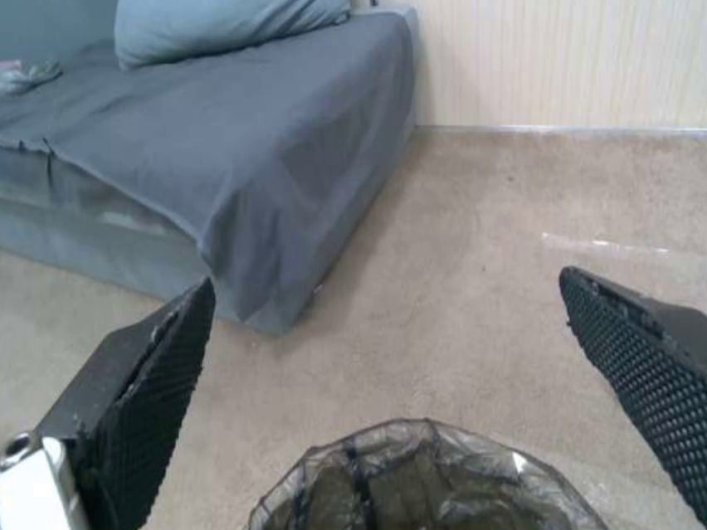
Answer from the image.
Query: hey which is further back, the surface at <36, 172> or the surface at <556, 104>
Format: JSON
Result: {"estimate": "surface at <556, 104>"}
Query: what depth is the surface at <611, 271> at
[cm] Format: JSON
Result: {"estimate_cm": 76.5}
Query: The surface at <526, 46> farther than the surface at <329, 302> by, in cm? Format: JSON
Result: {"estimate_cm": 29.6}
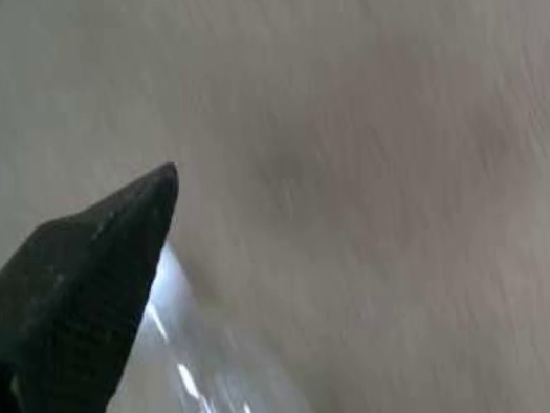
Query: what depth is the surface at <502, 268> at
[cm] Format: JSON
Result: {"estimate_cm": 27.0}
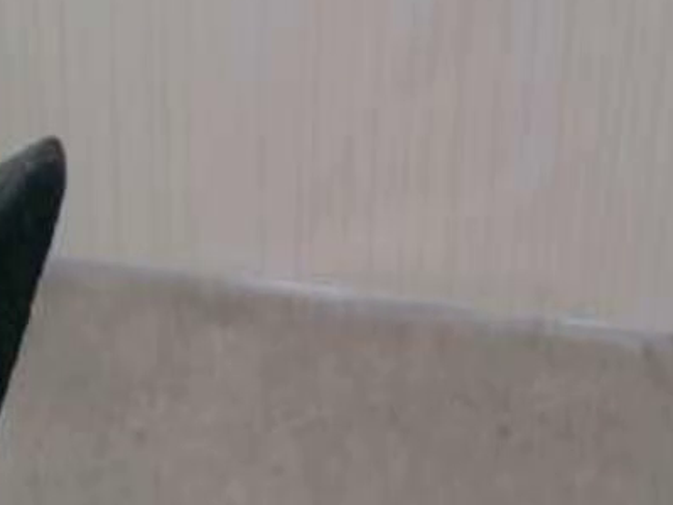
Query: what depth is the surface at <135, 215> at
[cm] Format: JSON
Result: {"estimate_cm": 113.8}
